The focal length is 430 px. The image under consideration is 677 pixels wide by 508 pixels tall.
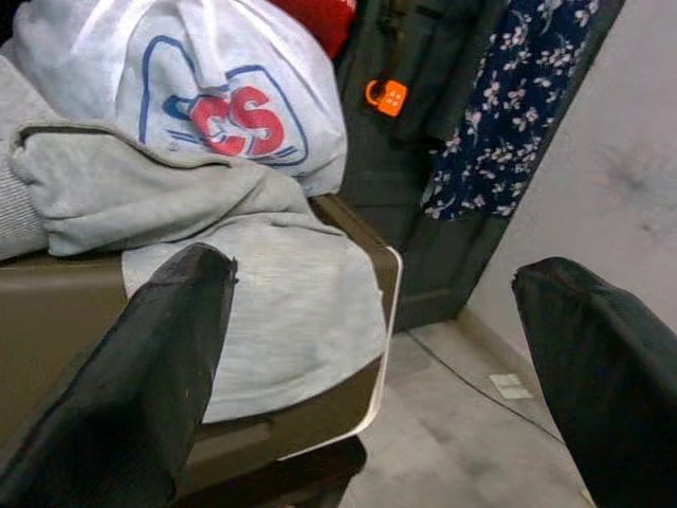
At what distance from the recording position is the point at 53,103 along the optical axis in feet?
1.134

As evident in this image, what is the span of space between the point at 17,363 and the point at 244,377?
0.470 feet

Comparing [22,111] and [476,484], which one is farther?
[476,484]

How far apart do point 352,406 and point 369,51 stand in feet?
2.174

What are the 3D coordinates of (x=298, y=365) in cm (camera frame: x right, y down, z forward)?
(-3.1, 9.2, 33.3)

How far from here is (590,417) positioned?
0.240 feet

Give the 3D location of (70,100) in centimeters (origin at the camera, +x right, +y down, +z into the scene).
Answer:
(-21.6, -11.8, 34.3)

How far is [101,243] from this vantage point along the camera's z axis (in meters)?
0.280

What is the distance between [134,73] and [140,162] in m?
0.116

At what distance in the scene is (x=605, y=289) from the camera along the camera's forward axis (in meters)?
0.077

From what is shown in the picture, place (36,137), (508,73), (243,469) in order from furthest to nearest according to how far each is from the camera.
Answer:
(508,73)
(243,469)
(36,137)

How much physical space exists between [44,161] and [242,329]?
16.2cm

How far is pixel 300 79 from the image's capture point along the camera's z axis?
45.1 centimetres

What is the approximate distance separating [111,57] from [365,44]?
56.7 cm

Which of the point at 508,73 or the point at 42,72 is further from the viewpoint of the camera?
the point at 508,73

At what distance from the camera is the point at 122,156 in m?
0.278

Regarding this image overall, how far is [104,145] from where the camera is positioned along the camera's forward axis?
10.66 inches

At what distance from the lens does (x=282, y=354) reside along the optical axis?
32.5 centimetres

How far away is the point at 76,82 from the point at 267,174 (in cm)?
16.5

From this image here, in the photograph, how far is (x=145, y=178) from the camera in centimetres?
28.9

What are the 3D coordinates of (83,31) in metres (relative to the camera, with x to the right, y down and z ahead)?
(-0.208, -0.175, 0.348)

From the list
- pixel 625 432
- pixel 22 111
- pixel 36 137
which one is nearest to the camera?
pixel 625 432

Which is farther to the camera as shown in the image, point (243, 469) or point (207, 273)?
point (243, 469)
